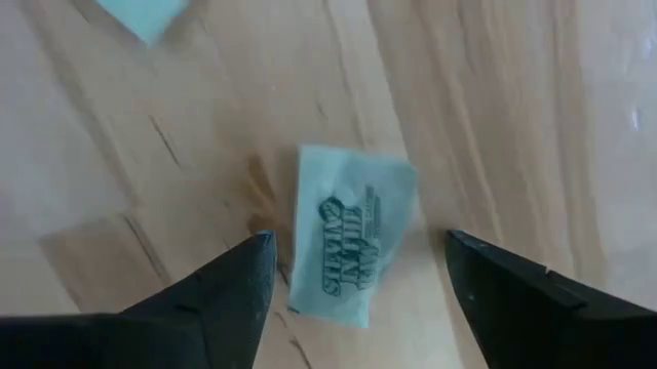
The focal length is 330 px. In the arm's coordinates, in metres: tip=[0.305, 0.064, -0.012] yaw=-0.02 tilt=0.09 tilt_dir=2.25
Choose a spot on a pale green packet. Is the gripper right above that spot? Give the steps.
Pale green packet: at (349, 235)
Going straight down, the gripper lands at: (365, 241)
Gap right in the picture: about -0.005 m
Gap up in the picture: about 0.006 m
Picture right, in the arm's axes = (cos(yaw), sin(yaw)) = (cos(-0.02), sin(-0.02)) = (1.000, -0.020)
Picture up, in the arm's axes = (-sin(yaw), cos(yaw)) = (0.020, 1.000)
Move = gap right * picture right + gap up * picture up = -0.005 * (1.000, -0.020) + 0.006 * (0.020, 1.000) = (-0.005, 0.006) m
Target = tip + move = (0.305, 0.064) + (-0.005, 0.006) = (0.300, 0.070) m
Length of the move = sqrt((-0.005)^2 + 0.006^2) = 0.008 m
Lined up (within 0.02 m)? 0.008 < 0.02, so yes
